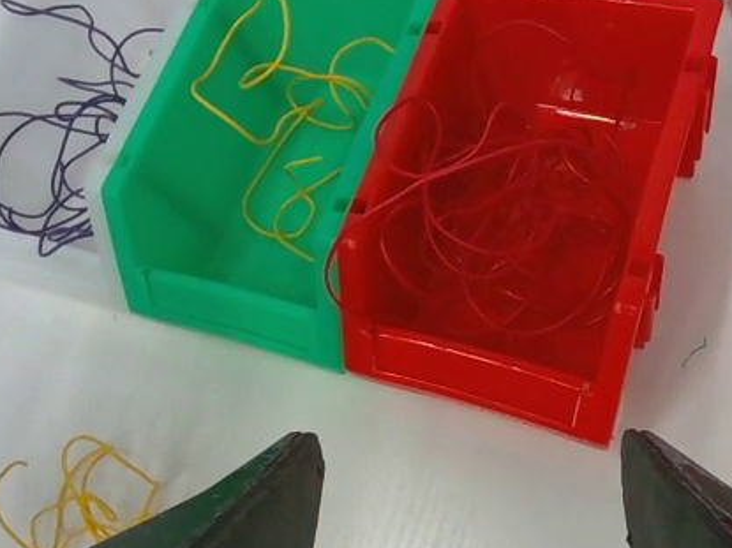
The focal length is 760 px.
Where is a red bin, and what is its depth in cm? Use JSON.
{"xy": [563, 69], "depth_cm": 35.6}
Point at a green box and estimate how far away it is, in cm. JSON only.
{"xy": [173, 240], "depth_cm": 37.3}
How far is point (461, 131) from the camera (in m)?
0.358
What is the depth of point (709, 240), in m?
0.350
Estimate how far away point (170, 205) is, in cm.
36.5
